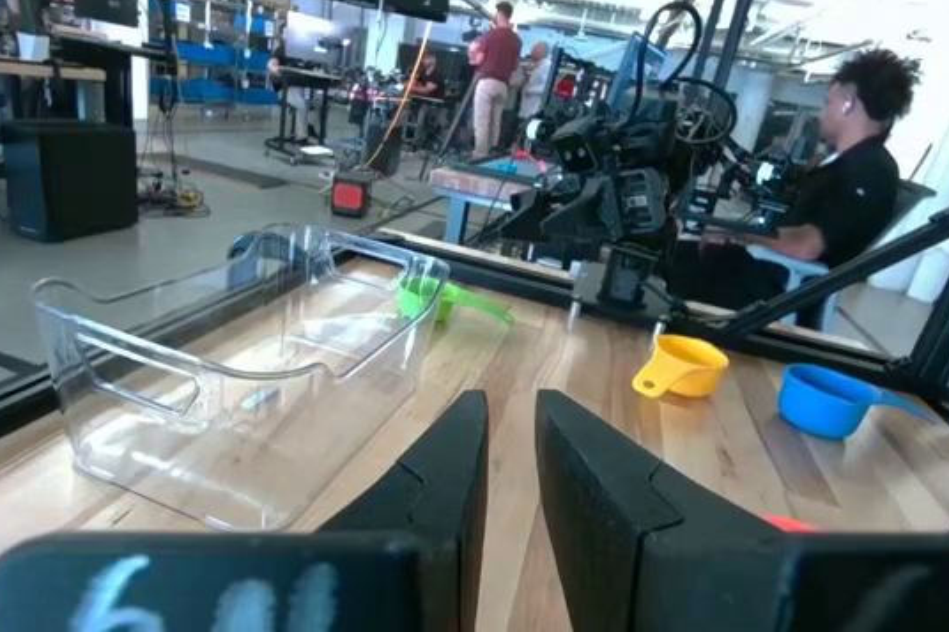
does the handle seen at x=84, y=339 fall within 110 millimetres of gripper tips
=> no
